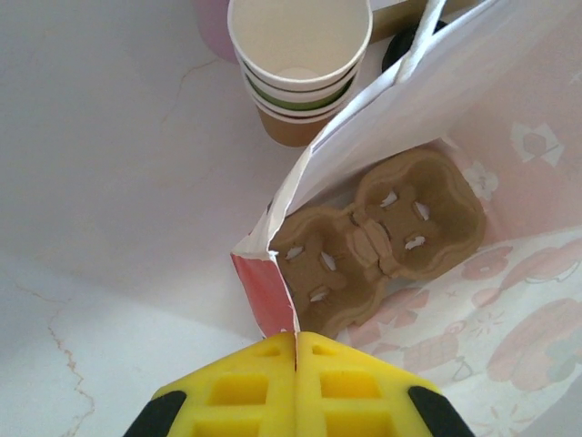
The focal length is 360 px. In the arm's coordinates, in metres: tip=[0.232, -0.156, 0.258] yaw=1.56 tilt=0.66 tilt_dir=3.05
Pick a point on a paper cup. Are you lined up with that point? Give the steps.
Paper cup: pixel (300, 45)
Going straight down, the gripper lands at: (282, 311)
Gap right in the picture ≈ 0.015 m
Gap up in the picture ≈ 0.213 m
Picture right, in the arm's axes = (cos(yaw), sin(yaw)) = (cos(1.56), sin(1.56)) = (0.011, 1.000)
Picture up, in the arm's axes = (-sin(yaw), cos(yaw)) = (-1.000, 0.011)
Move = gap right × picture right + gap up × picture up = 0.015 × (0.011, 1.000) + 0.213 × (-1.000, 0.011) = (-0.213, 0.017) m
Goal = tip + move = (0.232, -0.156) + (-0.213, 0.017) = (0.019, -0.139) m
Length of the move = √((-0.213)² + 0.017²) = 0.214 m
Lined up (within 0.02 m)? 0.214 ≥ 0.02, so no
